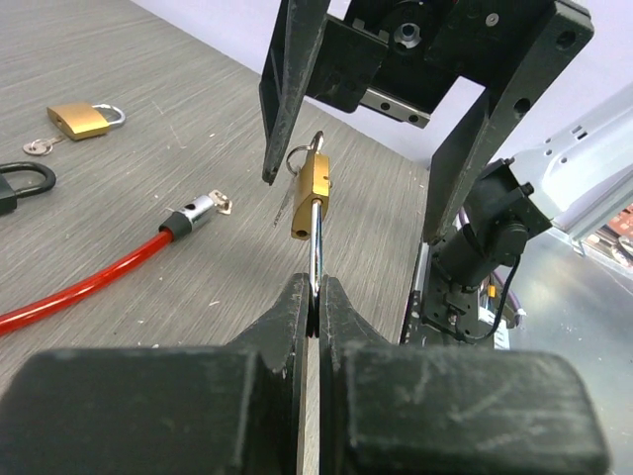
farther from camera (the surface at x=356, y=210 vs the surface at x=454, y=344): the surface at x=356, y=210
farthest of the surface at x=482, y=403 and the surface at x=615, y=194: the surface at x=615, y=194
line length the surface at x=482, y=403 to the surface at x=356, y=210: 493 mm
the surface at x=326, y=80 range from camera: 227 mm
